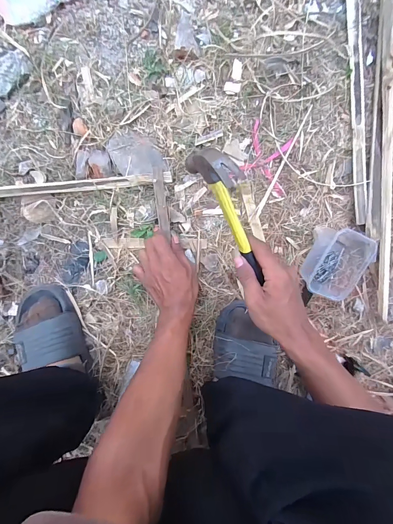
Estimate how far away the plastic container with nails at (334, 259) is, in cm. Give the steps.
Opposite edges: (352, 229), (326, 298)
Physical span ≈ 11.9 cm
Span in pixels = √((352 - 326)² + (298 - 229)²) = 74 px
Focal length ≈ 290 px
Depth = focal length · physical span / span in pixels = 290 · 11.9 / 74 = 46.6 cm
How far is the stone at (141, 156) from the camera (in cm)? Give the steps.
Opposite edges: (109, 154), (162, 154)
Physical span ≈ 8.3 cm
Span in pixels = 162 - 109 = 53 px
Depth = focal length · physical span / span in pixels = 290 · 8.3 / 53 = 45.4 cm
